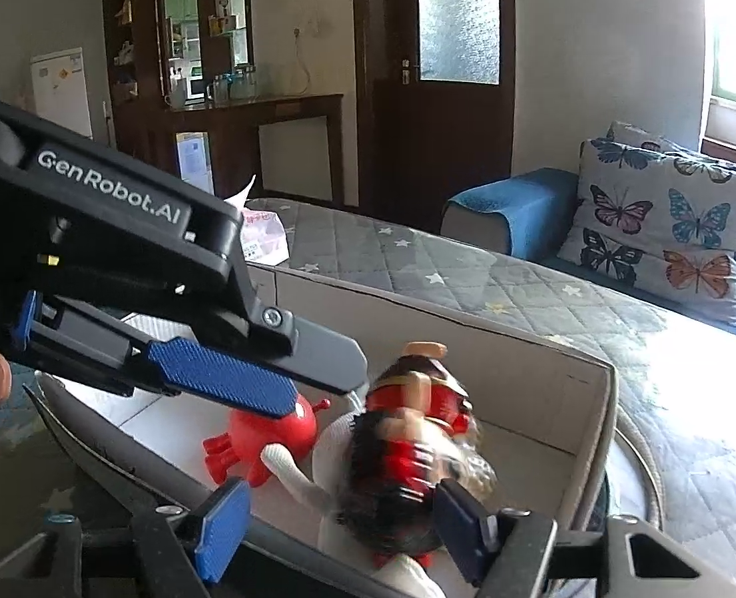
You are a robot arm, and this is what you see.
For the point at <470, 86> versus the point at <105, 38>, closer to the camera is the point at <470, 86>.
Between the point at <437, 16> and the point at <114, 539>, the more distant from the lens is the point at <437, 16>.
Between the point at <9, 560> and the point at <727, 168>, the greater distance from the camera belongs to the point at <727, 168>.
The real-world distance between the point at <105, 38> and the point at <9, 560> is approximately 17 feet.
The camera's distance to the point at <567, 459> comes out to 1 foot.
